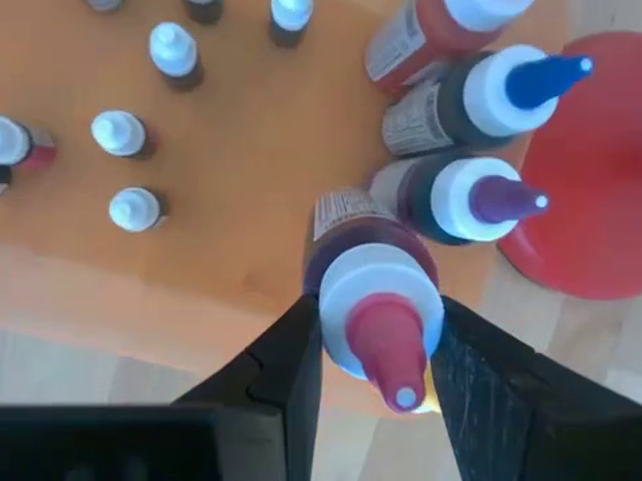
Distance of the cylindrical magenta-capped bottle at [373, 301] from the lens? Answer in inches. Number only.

3.5

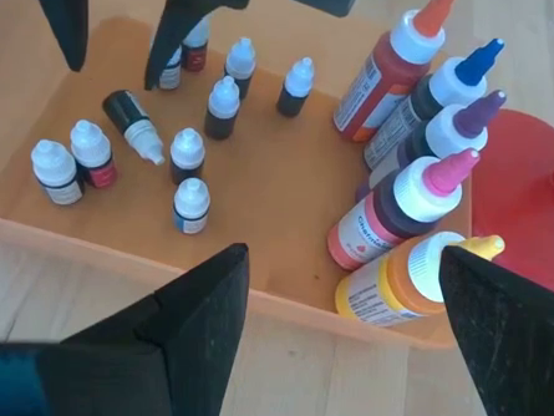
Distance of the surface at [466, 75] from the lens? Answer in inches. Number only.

7.9

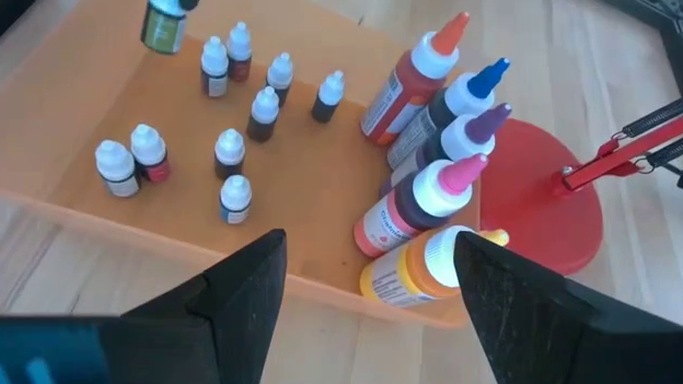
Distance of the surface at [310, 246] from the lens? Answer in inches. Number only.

9.6

